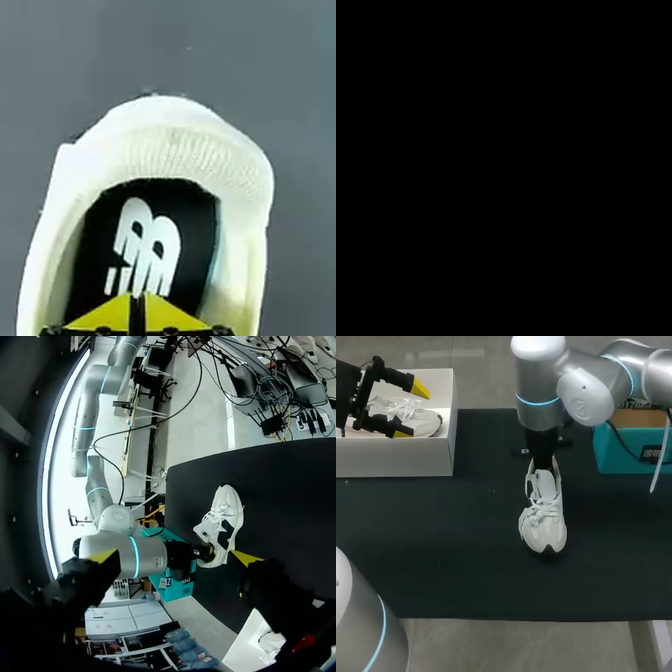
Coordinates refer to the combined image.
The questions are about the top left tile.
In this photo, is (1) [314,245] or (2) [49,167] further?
(1) [314,245]

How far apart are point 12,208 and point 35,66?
79mm

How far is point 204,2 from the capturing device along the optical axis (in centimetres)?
19.9

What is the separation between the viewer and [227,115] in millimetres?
196

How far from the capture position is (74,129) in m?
0.18

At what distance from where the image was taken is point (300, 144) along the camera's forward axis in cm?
20.4

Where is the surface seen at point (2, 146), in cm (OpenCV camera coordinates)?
(-8.8, -1.2, 17.0)

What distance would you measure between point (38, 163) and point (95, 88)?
51 mm

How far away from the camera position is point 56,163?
0.565 feet

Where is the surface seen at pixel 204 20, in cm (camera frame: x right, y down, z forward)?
(2.4, -9.0, 19.8)

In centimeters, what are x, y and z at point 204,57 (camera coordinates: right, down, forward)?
(2.2, -6.5, 19.6)

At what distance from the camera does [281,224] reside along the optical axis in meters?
0.20

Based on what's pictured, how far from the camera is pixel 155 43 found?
0.19 meters

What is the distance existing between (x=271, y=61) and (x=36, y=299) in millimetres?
186

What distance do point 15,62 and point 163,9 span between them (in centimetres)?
9.3

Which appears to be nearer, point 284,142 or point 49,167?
point 49,167

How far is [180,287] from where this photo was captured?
13.0cm

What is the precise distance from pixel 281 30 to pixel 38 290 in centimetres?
20.6

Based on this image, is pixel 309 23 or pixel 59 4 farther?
pixel 309 23

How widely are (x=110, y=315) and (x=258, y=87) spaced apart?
0.520 ft

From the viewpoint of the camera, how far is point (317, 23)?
21.6cm
